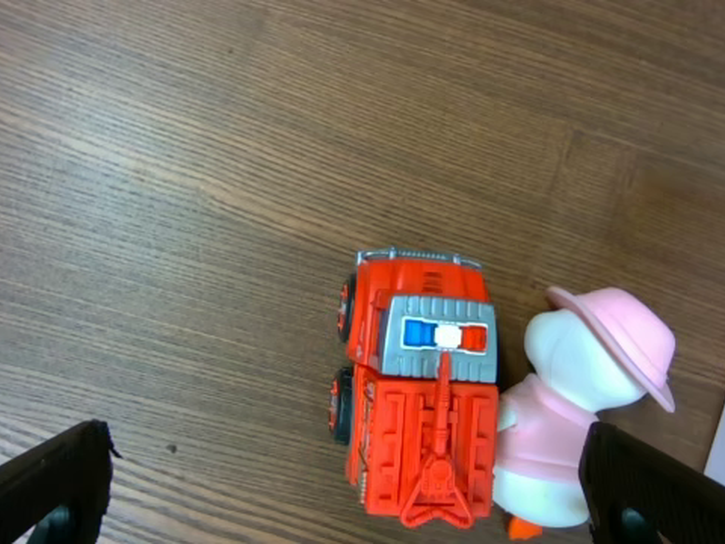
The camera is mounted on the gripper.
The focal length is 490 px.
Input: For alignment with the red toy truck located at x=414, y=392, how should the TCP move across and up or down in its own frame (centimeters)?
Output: 2.3 cm right, 3.8 cm down.
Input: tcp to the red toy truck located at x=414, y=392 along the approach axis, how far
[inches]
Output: 2.4 in.
